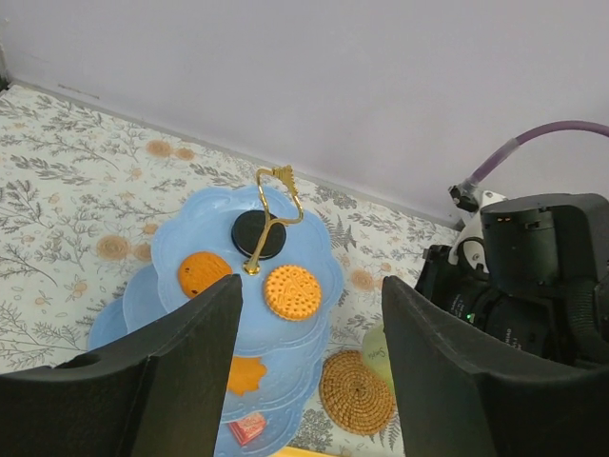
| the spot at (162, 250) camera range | 32.1 cm |
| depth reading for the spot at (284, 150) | 72.5 cm |
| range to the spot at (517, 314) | 25.9 cm |
